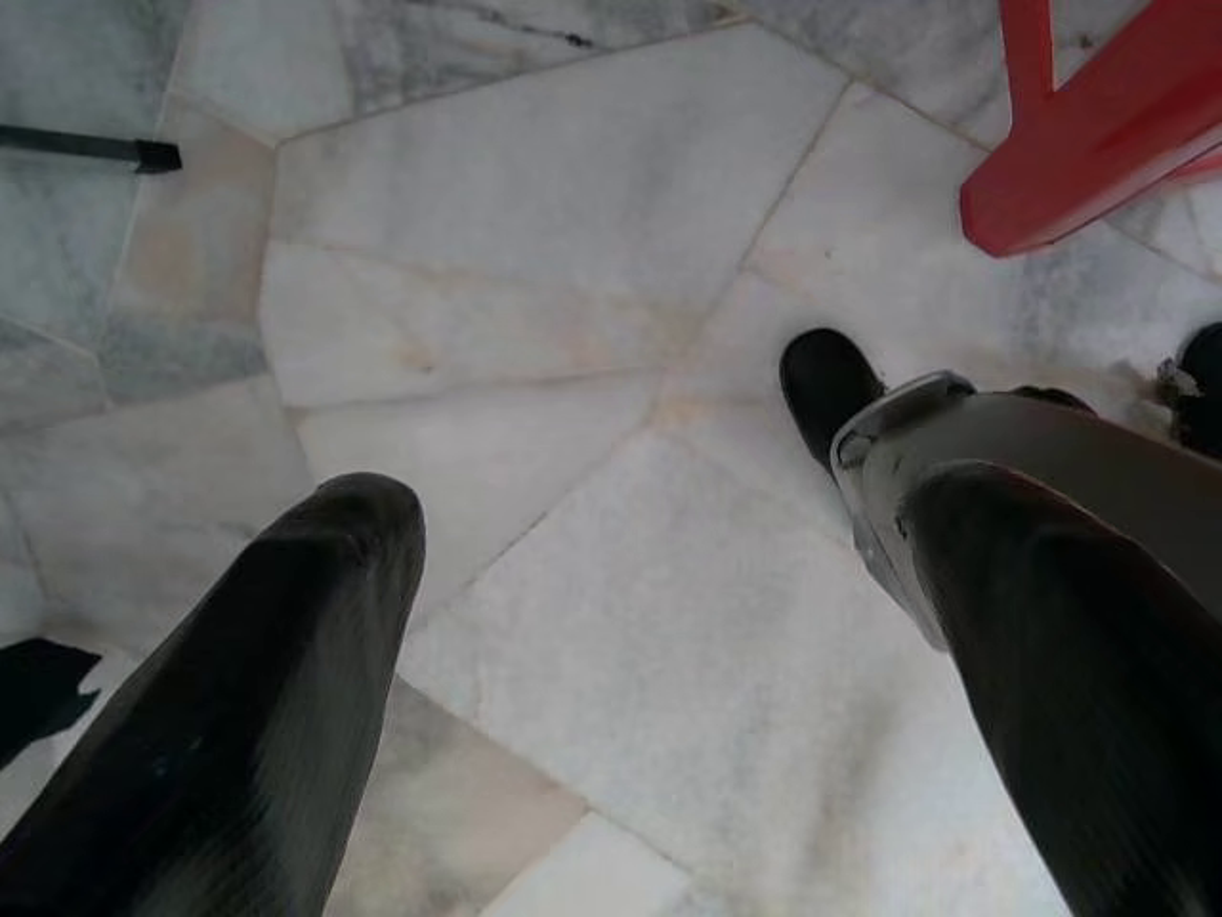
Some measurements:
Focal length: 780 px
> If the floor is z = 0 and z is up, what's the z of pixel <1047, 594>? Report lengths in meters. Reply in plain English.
It's 0.564 meters up.
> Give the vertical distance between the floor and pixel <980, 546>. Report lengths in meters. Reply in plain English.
It's 0.551 meters up.
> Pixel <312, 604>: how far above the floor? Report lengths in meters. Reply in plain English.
Its height is 0.577 meters.
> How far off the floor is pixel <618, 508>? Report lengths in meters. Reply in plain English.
It's 0.000 meters up.
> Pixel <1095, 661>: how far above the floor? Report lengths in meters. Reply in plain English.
It's 0.570 meters up.
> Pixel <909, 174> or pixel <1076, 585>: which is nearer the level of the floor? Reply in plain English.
It's pixel <909, 174>.
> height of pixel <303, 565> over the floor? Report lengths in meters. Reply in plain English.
Its height is 0.573 meters.
